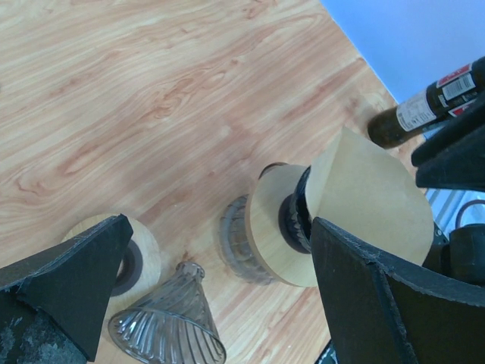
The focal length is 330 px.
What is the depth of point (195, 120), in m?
0.427
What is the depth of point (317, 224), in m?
0.140
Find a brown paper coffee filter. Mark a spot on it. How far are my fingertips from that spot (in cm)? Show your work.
Where the fingertips would meet: pixel (215, 223), depth ≈ 14.9 cm
Brown paper coffee filter: pixel (363, 193), depth ≈ 22.0 cm
Forward = object depth − fingertip depth = 22.0 − 14.9 = 7.1 cm
Right of the fingertips ≈ 9.9 cm
Down from the fingertips ≈ -1.1 cm
Straight-line distance = √(forward² + right² + down²) = √(7.1² + 9.9² + (-1.1)²) = 12.2 cm
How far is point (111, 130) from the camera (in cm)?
37.8
